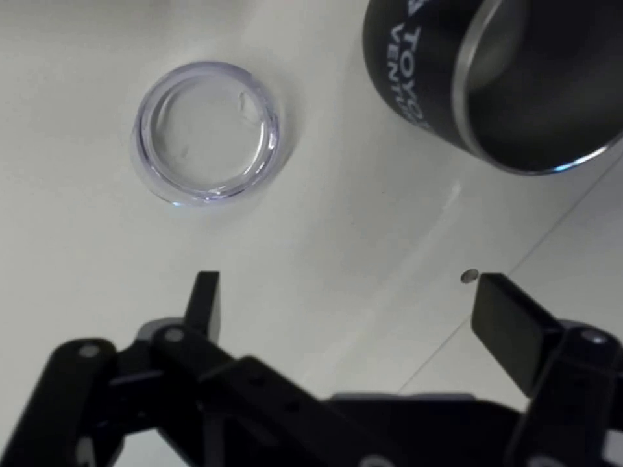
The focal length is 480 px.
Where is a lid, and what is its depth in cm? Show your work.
Position in the image: (204, 137)
Endpoints: (132, 133), (279, 133)
Size in pixels = 279 - 132 = 147 px
True size ~ 8.0 cm
Depth = focal length * true size / size in pixels = 480 * 8.0 / 147 = 26.1 cm
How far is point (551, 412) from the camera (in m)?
0.082
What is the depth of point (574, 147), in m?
0.178
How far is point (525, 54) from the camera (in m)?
0.229
